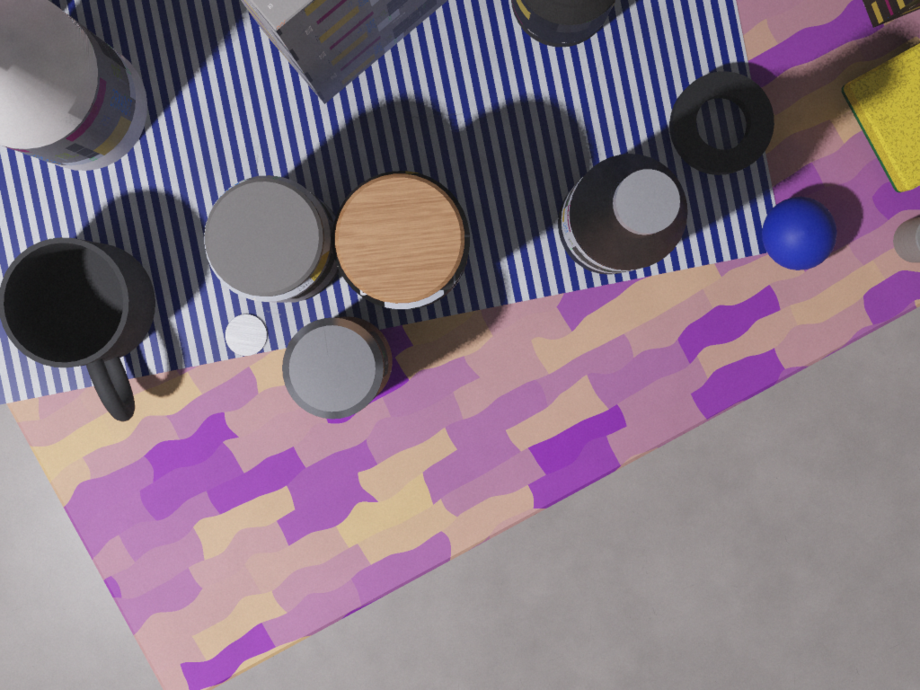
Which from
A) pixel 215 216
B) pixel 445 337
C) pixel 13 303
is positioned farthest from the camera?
pixel 445 337

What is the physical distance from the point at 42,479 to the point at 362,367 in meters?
0.966

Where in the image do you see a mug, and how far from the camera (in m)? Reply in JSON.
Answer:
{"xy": [80, 312], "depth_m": 1.096}

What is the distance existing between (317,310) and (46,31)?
0.273 m

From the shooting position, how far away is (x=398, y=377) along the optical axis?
110.1 cm

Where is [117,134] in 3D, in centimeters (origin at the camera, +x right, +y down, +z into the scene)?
(-19.2, -11.8, 103.9)

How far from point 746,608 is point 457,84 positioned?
0.912m

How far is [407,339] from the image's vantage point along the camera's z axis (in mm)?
1101

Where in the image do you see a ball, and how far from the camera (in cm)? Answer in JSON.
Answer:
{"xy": [799, 233], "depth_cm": 105.6}

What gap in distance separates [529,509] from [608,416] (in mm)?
73

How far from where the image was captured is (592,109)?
1097 mm

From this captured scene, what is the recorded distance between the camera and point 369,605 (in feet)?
6.086

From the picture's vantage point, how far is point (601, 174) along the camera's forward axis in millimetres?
944

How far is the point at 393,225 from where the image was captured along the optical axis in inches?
37.86

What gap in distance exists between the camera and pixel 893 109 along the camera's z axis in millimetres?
1070

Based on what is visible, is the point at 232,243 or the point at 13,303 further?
the point at 13,303

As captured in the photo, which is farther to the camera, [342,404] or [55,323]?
[55,323]

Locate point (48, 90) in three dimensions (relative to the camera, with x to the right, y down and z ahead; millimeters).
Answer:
(-197, -122, 892)

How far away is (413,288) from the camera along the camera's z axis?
0.962 m
